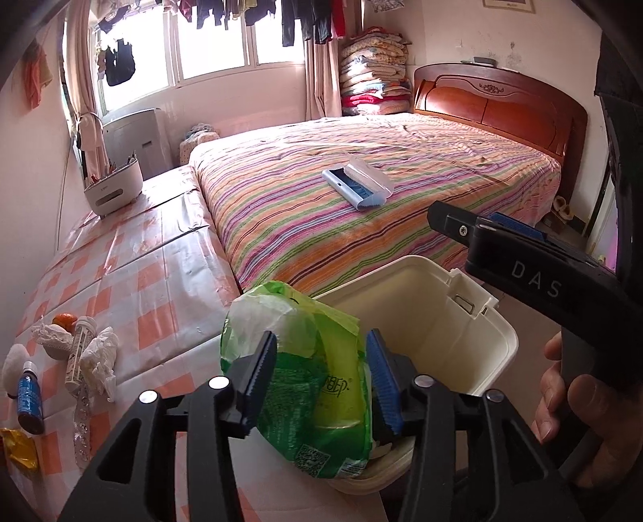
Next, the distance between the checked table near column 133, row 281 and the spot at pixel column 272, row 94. 2709 mm.
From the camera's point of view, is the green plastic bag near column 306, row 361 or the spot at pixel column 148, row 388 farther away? The spot at pixel column 148, row 388.
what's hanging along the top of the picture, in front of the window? clothes hung up to dry
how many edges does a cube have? A cube has 12 edges.
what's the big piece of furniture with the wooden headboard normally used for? It's used for sleeping or resting on.
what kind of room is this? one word Bedroom
